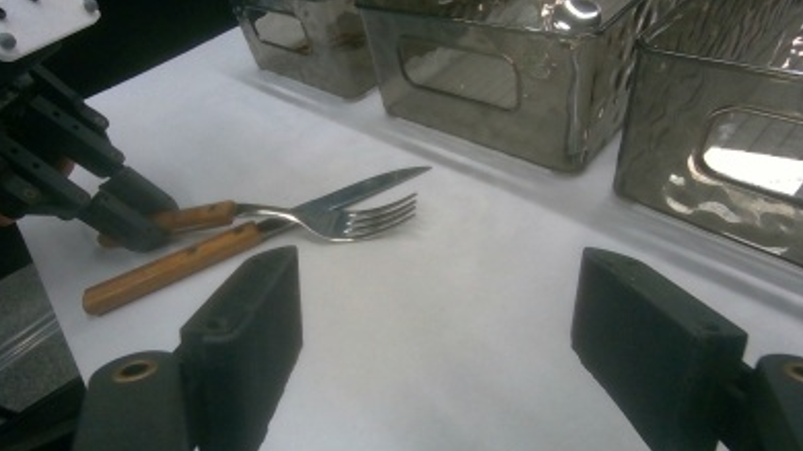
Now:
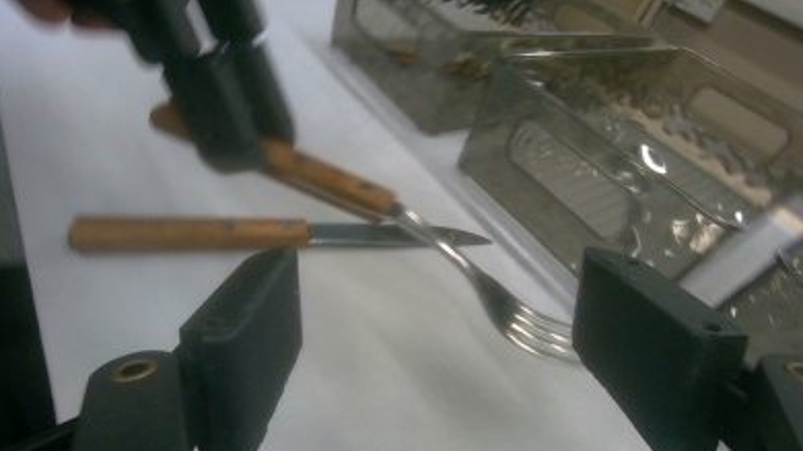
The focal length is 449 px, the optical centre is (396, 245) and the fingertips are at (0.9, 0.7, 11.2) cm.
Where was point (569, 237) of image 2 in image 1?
[489, 124]
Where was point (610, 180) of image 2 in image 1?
[486, 54]
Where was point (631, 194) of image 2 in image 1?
[506, 58]
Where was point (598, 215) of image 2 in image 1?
[497, 91]
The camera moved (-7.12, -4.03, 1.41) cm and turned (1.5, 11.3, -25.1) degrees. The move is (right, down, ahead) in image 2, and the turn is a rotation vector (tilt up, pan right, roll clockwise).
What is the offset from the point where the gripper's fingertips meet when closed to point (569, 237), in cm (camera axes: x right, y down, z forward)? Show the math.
Same point in image 1: (489, 124)
Lens distortion: small
Corrected for the turn = (489, 124) rotated by (-1.5, -11.3, 25.1) degrees = (440, 170)
Disparity in x = 440 − 569 = -129 px
Pixels from centre = 440 − 396 = 44 px
Depth = (focal length × move right − pixels from centre × move ahead) / disparity = (449 × (-7.12) − 44 × 1.41) / (-129) = (-3196.88 − 62.04) / (-129) = -3258.92 / (-129) = 25.3 cm
Right of the camera = (x − centre x) × depth / focal length = (569 − 396) × 25.3 / 449 = 9.7 cm
Down from the camera = (y − centre y) × depth / focal length = (237 − 245) × 25.3 / 449 = -0.5 cm
From the fingertips = (right, down, depth) − fingertips = (9.7, -0.5, 25.3) − (0.9, 0.7, 11.2) = (8.8, -1.2, 14.1) cm
Would the fingertips close on that exact spot? no
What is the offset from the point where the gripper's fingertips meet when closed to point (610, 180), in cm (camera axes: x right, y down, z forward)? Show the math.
Same point in image 1: (486, 54)
Lens distortion: small
Corrected for the turn = (486, 54) rotated by (-1.5, -11.3, 25.1) degrees = (465, 109)
Disparity in x = 465 − 610 = -145 px
Pixels from centre = 465 − 396 = 69 px
Depth = (focal length × move right − pixels from centre × move ahead) / disparity = (449 × (-7.12) − 69 × 1.41) / (-145) = (-3196.88 − 97.29) / (-145) = -3294.17 / (-145) = 22.7 cm
Right of the camera = (x − centre x) × depth / focal length = (610 − 396) × 22.7 / 449 = 10.8 cm
Down from the camera = (y − centre y) × depth / focal length = (180 − 245) × 22.7 / 449 = -3.3 cm
From the fingertips = (right, down, depth) − fingertips = (10.8, -3.3, 22.7) − (0.9, 0.7, 11.2) = (9.9, -4.0, 11.5) cm
Would the fingertips close on that exact spot? no
